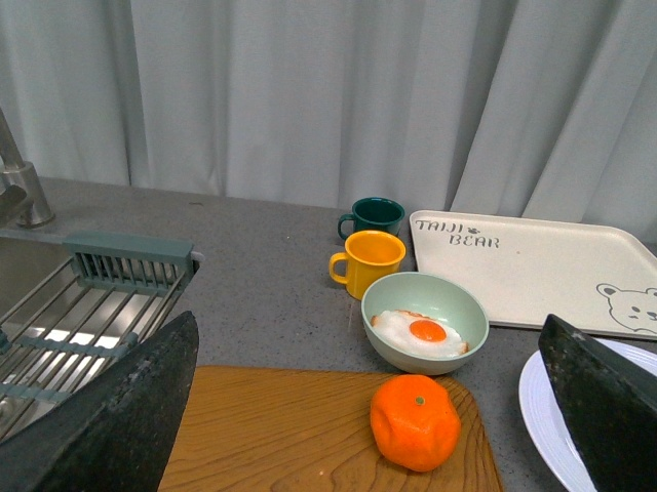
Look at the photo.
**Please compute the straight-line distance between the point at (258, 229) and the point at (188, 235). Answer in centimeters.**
Roughly 11.0cm in a straight line.

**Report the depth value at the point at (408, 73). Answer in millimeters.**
I'd estimate 601mm.

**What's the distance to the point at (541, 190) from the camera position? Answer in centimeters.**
66.8cm, roughly.

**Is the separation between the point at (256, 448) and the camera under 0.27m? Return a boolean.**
false

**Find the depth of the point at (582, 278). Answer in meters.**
That's 0.596m.

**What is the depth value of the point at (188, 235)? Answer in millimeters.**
649mm.

